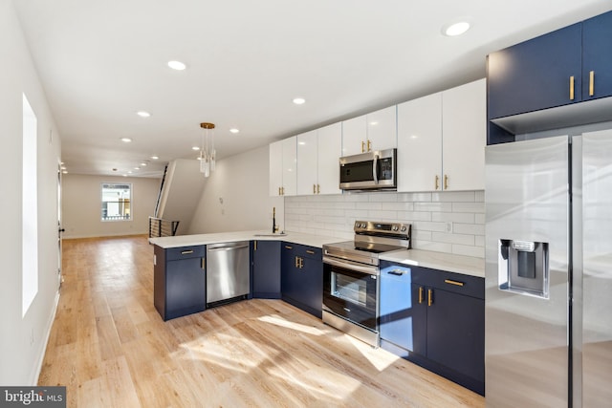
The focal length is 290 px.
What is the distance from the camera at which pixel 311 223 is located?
4.45 meters

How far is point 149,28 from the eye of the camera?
178cm

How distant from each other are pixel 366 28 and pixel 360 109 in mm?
1536

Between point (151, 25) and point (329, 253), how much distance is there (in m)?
2.52

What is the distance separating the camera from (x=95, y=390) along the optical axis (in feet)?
7.00

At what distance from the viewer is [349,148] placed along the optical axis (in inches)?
132

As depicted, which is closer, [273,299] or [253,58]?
[253,58]

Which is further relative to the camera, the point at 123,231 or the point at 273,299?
the point at 123,231

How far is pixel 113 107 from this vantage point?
3.27 metres

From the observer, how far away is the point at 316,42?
1944 millimetres

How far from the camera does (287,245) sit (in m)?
3.98

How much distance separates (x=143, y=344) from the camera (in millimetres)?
2830

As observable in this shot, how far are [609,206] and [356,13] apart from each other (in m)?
1.70

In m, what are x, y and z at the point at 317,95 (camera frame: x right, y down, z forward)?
(0.12, -1.10, 2.90)

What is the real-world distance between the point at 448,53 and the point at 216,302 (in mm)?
3703

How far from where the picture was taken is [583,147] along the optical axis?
156 cm

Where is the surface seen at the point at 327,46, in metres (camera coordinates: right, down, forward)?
(0.15, -1.10, 2.00)

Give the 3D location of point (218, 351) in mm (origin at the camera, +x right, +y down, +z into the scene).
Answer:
(-820, 1381, 2697)

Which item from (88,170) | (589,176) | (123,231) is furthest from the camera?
(123,231)

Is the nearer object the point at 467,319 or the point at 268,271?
the point at 467,319

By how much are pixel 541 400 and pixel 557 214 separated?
1111 millimetres

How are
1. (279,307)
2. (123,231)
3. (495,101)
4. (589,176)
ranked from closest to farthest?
(589,176) < (495,101) < (279,307) < (123,231)

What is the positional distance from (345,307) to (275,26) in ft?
8.52
